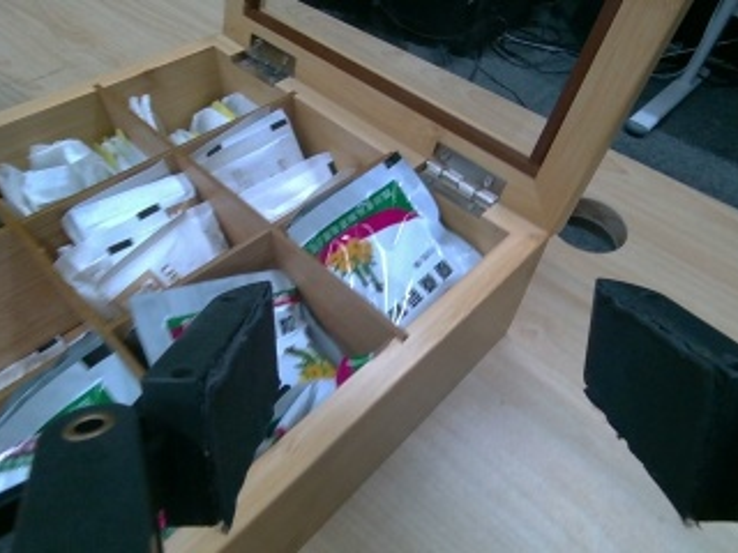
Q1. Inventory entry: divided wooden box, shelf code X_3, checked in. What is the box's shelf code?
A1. X_3

Q2. How far into the scene is the green-printed packet @ (x=386, y=247), counting from the camera (millimetres)?
A2. 218

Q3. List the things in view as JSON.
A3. ["wooden box with compartments", "open lid", "metal hinges", "printed packets", "white packets", "gripper jaws", "wooden table", "round hole in table", "cables"]

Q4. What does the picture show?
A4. An open wooden box with compartments full of small packets sits on a light wood table, with dark gripper jaws in the foreground.

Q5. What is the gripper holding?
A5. Nothing; its jaws are open.

